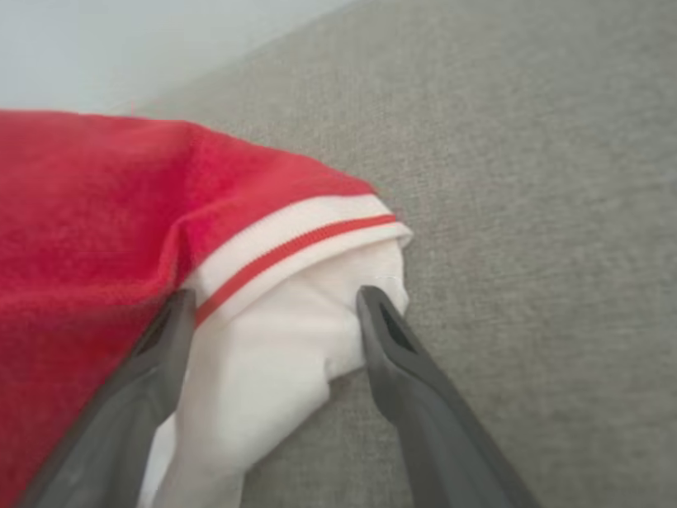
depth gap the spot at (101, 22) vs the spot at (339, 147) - 20cm
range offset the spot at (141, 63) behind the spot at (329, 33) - 17cm
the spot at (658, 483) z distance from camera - 7cm
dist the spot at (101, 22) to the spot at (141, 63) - 5cm
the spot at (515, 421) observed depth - 8cm
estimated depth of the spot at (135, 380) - 7cm
